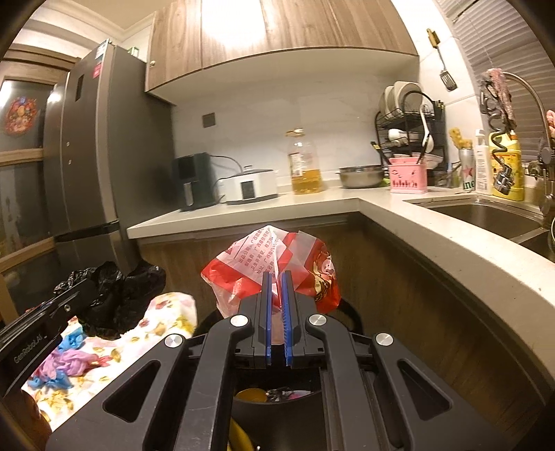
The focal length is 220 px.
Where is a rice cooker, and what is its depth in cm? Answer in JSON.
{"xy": [253, 185], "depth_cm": 97.2}
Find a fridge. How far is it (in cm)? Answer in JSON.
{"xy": [108, 141], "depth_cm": 67.4}
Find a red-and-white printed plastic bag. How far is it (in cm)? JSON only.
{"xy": [234, 274], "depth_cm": 13.3}
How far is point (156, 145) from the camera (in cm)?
105.3
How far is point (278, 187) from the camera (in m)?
1.261
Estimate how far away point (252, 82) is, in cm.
110.6
